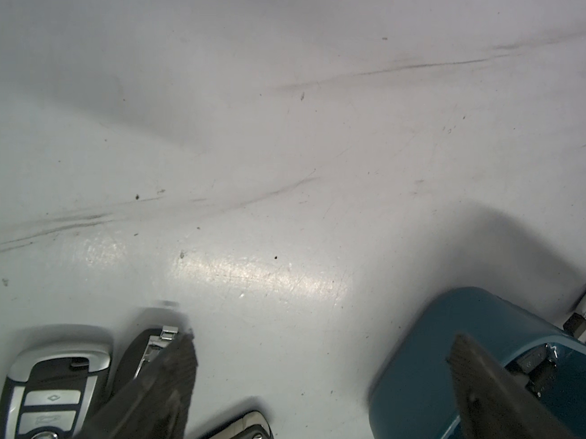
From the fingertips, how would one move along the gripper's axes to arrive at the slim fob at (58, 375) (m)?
0.12 m to the left / 0.06 m down / 0.03 m forward
